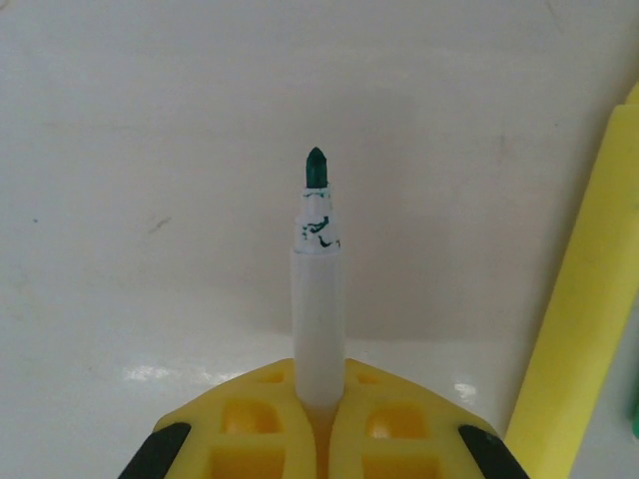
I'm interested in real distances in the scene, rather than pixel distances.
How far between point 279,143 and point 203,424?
0.203 ft

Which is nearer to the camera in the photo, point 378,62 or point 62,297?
point 378,62

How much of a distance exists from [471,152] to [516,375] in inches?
2.40

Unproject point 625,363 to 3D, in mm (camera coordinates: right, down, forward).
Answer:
(80, 32, 101)

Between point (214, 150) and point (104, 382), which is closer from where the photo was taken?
point (214, 150)

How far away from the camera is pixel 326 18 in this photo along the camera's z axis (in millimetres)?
86

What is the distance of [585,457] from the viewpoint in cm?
11.0

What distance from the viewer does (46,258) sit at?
0.11 meters

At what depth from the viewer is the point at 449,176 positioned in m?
0.09

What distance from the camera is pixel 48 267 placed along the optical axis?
10.7cm

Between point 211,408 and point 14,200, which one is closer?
point 211,408

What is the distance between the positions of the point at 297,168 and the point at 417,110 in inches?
1.22

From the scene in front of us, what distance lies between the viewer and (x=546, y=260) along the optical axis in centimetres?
9.6

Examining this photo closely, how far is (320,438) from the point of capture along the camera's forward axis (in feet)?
0.23

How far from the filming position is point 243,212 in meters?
0.10

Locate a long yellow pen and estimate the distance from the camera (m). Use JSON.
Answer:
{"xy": [578, 300], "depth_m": 0.089}

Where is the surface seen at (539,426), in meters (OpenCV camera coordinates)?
(0.055, 0.046, 0.096)

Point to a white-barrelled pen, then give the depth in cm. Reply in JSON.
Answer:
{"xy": [318, 300], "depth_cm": 6.6}

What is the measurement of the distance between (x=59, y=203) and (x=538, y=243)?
0.401 ft
